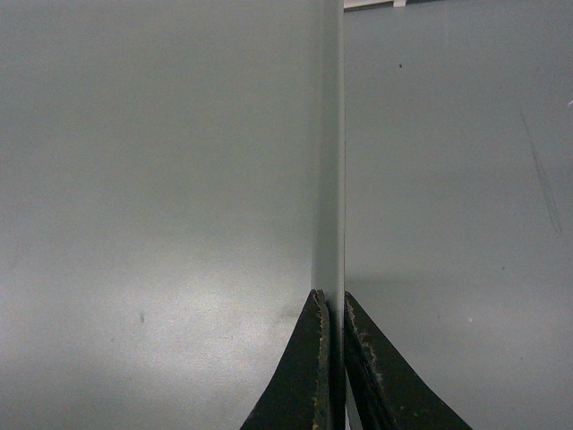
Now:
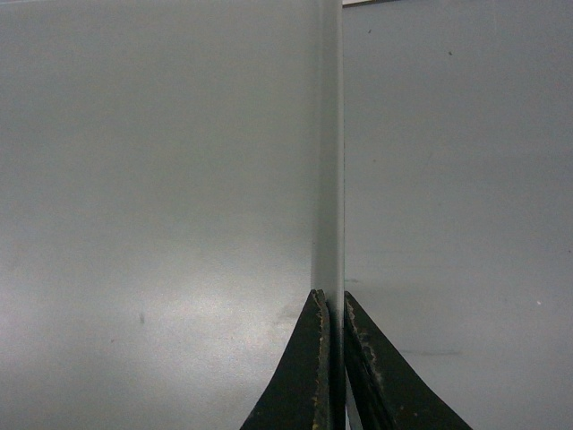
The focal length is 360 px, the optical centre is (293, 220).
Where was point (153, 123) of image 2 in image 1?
[50, 142]
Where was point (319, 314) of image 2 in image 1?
on the gripper
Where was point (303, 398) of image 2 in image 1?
on the gripper
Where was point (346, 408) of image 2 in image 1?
on the gripper
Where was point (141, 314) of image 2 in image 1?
moved
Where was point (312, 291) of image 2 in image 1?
on the gripper
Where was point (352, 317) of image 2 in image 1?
on the gripper
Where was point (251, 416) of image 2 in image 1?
on the gripper
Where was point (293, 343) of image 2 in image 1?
on the gripper
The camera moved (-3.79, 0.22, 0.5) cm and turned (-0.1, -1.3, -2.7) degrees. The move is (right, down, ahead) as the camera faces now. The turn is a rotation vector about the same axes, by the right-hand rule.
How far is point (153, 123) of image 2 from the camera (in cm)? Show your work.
Match in image 1: (50, 142)
Lens distortion: small
Without the rotation = (50, 142) rotated by (0.1, 1.3, 2.7) degrees = (65, 131)
Shift in x = 65 - 153 = -88 px
Pixels from centre = 65 - 293 = -228 px
Depth = (focal length * move right - pixels from centre * move ahead) / shift = (360 * (-3.79) - (-228) * 0.5) / (-88) = (-1364.4 - (-114)) / (-88) = -1250.4 / (-88) = 14.2 cm
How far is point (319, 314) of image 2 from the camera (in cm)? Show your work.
Match in image 1: it moves with the camera, so can't triangulate
Estimated depth ~ 8.6 cm
